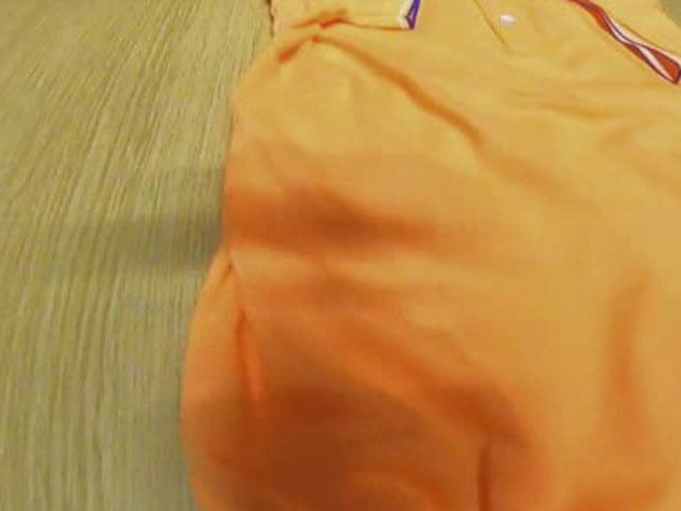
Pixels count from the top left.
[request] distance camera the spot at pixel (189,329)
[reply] 17.4 centimeters
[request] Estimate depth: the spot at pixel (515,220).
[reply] 20.9 centimeters
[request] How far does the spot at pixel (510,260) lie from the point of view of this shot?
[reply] 19.6 centimeters
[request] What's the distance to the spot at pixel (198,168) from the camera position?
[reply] 22.1 centimeters
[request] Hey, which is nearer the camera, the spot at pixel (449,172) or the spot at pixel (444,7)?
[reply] The spot at pixel (449,172)
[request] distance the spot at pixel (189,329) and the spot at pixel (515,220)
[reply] 12.9 centimeters
